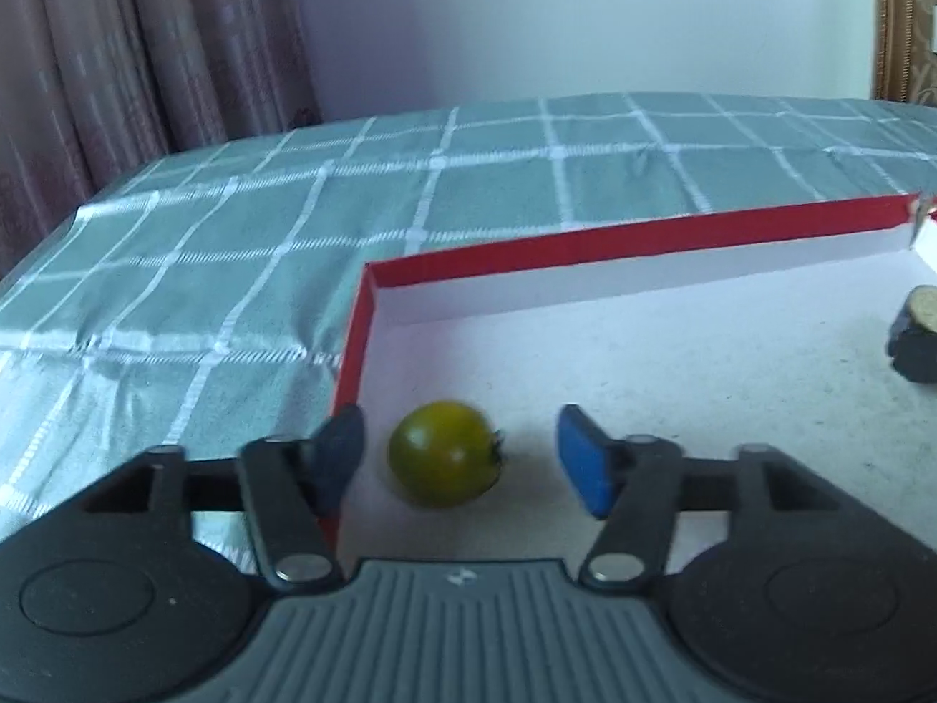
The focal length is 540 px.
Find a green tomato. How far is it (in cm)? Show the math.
Position in the image: (446, 459)
Edges: (399, 482), (489, 426)
Size in the image = sqrt((489 - 399)^2 + (482 - 426)^2) = 106 px
Physical size: about 3.2 cm
Distance from the camera = focal length * physical size / size in the image = 540 * 3.2 / 106 = 16.3 cm
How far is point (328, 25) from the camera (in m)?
1.087
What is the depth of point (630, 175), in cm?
34.8
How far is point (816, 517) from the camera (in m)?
0.061
